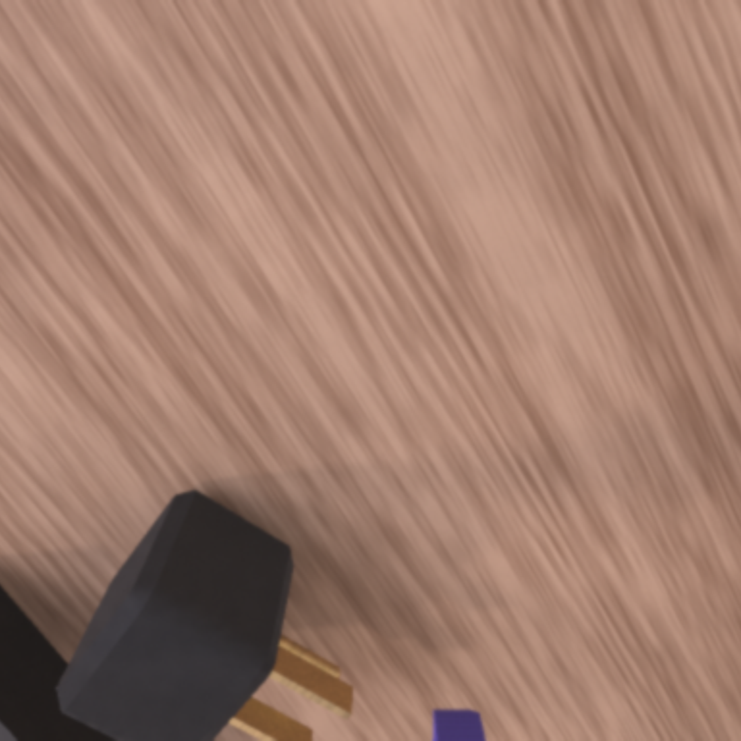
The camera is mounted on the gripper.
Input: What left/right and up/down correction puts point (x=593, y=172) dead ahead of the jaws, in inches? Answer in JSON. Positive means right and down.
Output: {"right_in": 2.5, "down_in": -2.7}
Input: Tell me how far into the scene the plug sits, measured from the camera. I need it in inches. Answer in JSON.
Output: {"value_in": 4.9}
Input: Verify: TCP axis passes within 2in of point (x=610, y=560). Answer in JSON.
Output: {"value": false}
